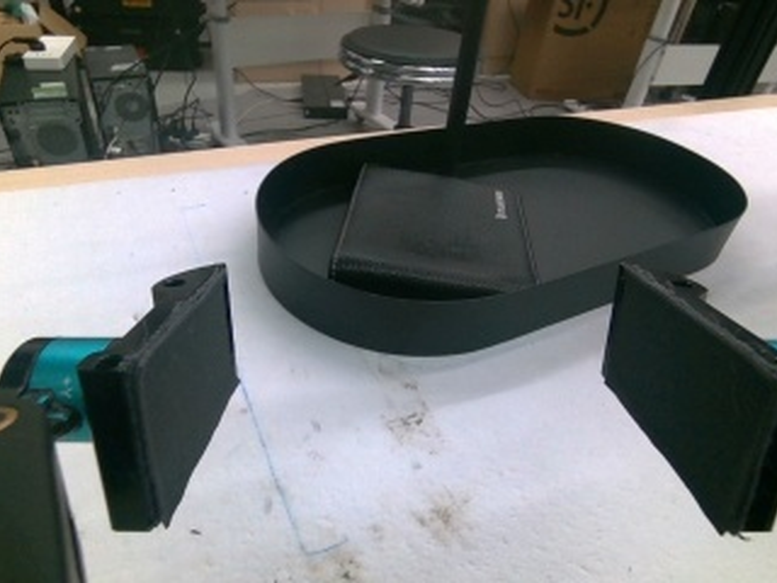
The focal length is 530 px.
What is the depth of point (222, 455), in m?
0.179
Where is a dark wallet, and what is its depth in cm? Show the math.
Location: (433, 236)
Endpoints: (343, 225), (531, 251)
Size in pixels = sqrt((531 - 343)^2 + (251 - 225)^2) = 190 px
Real size ≈ 9.6 cm
Distance = focal length * real size / size in pixels = 530 * 9.6 / 190 = 26.8 cm
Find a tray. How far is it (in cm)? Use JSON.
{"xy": [630, 200], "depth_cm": 35.2}
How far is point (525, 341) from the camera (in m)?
0.236
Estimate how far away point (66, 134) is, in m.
1.195
